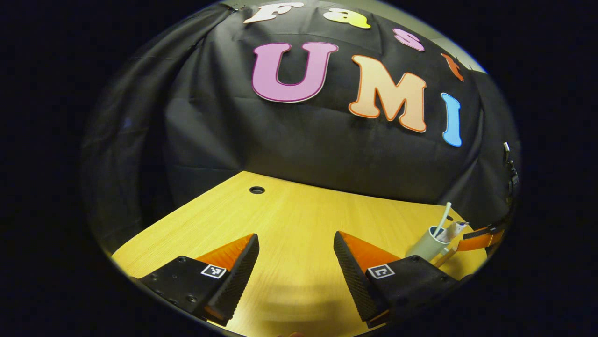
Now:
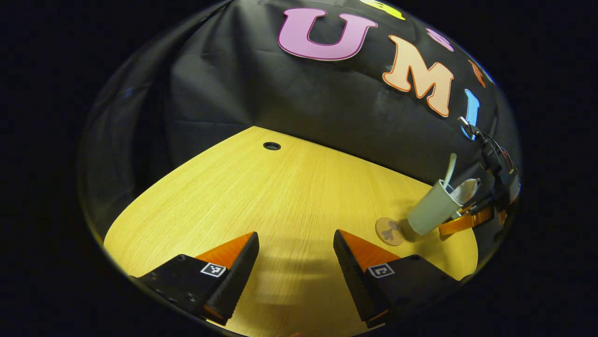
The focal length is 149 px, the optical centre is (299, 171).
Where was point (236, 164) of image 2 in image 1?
[225, 206]
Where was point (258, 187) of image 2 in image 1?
[241, 226]
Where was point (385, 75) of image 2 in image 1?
[351, 105]
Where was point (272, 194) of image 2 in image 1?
[252, 231]
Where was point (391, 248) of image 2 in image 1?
hidden
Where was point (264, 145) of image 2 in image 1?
[250, 189]
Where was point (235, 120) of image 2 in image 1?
[226, 165]
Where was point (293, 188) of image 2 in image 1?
[271, 226]
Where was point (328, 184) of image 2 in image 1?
[304, 220]
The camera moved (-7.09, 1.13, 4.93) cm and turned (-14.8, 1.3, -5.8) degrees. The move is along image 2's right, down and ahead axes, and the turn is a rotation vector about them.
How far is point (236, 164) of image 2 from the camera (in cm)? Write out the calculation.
Match in image 1: (225, 206)
Lens distortion: too large to triangulate
Estimated depth: about 32.6 cm
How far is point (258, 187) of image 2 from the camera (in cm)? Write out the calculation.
Match in image 1: (241, 226)
Lens distortion: too large to triangulate
Estimated depth: about 27.9 cm
